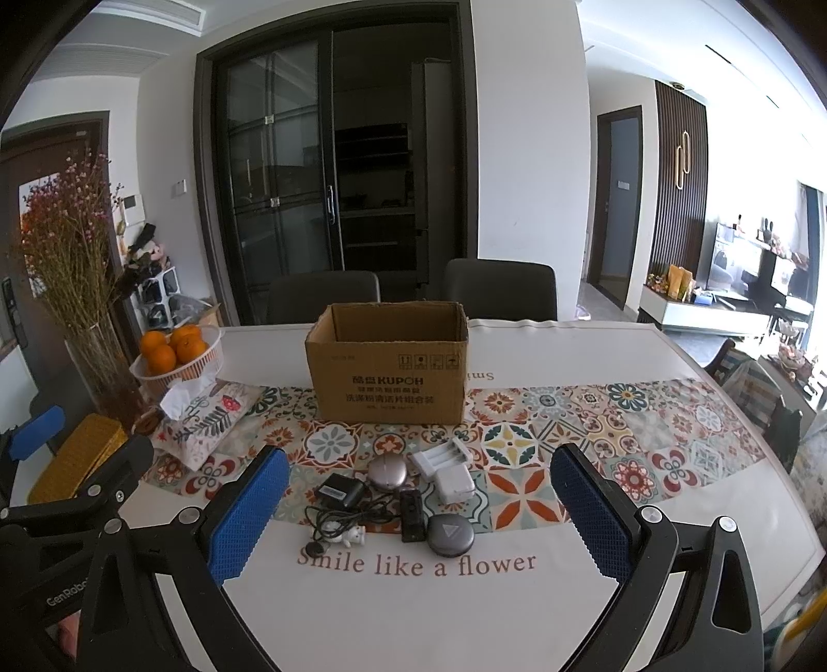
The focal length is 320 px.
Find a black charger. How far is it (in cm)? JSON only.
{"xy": [339, 490], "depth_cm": 35.9}
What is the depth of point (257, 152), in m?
1.354
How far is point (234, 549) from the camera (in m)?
0.065
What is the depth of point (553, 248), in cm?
151.0
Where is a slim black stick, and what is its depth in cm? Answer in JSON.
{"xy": [410, 514], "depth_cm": 33.8}
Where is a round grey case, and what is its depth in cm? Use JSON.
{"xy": [388, 473], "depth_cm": 38.9}
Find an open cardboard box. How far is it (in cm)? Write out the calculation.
Position in the image: (388, 372)
Edge pixels: (307, 363), (467, 363)
Size in pixels = 467 - 307 = 160 px
True size ≈ 23.6 cm
Distance from the camera = focal length × true size / size in pixels = 320 × 23.6 / 160 = 47.2 cm
